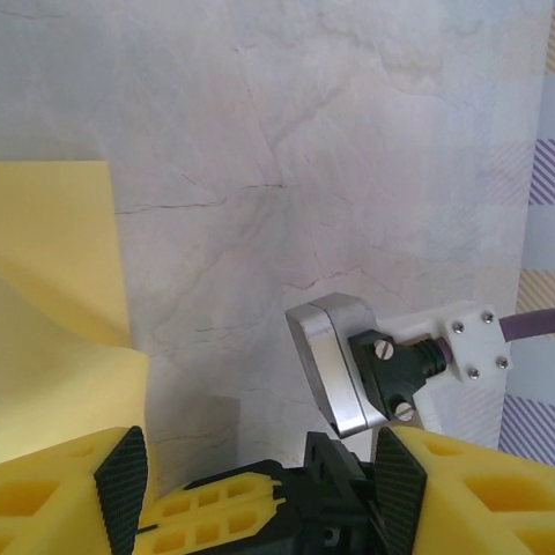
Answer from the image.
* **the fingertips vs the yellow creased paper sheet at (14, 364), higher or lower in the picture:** lower
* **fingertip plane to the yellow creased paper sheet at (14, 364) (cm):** 3.6
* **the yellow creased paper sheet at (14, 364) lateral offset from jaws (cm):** 6.9 to the left
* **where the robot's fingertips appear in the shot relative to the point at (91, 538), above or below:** above
